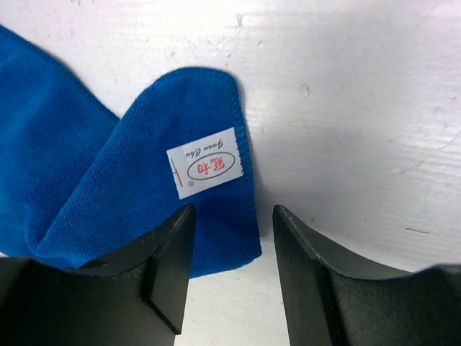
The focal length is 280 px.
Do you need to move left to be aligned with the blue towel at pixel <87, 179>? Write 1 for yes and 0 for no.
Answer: 1
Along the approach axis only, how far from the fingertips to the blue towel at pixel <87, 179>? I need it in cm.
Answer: 0.8
